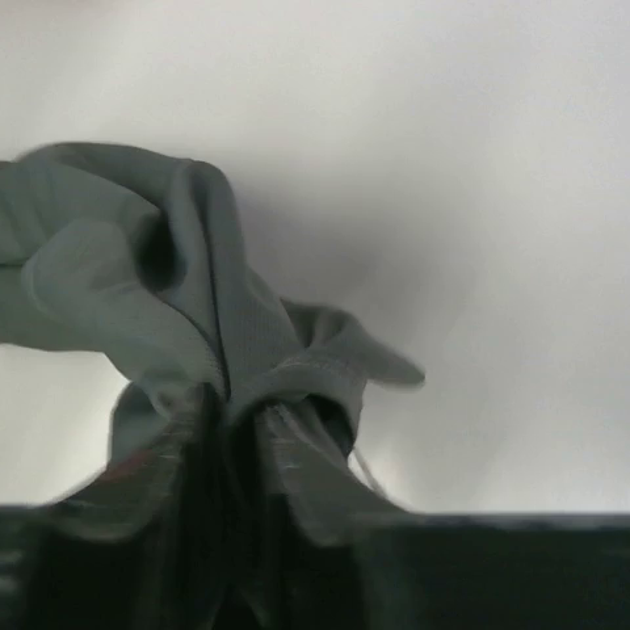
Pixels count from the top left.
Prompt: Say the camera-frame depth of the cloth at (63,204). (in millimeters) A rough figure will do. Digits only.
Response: 394

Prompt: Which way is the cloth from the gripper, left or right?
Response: left

